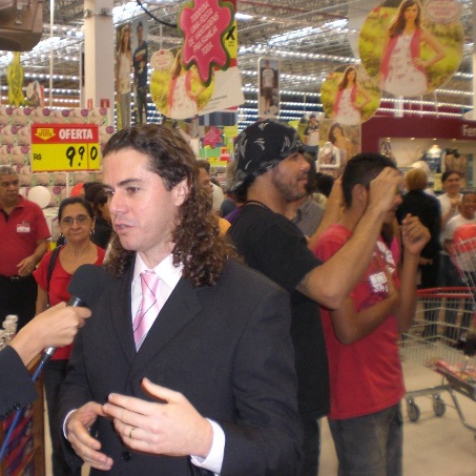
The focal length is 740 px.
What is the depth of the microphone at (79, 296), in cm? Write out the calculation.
Opposite edges: (105, 268), (44, 356)
Physical span across the view ~ 18.9 cm
Span in pixels = sqrt((105 - 44)**2 + (356 - 268)**2) = 107 px
Depth = focal length * physical span / span in pixels = 740 * 18.9 / 107 = 130.7 cm
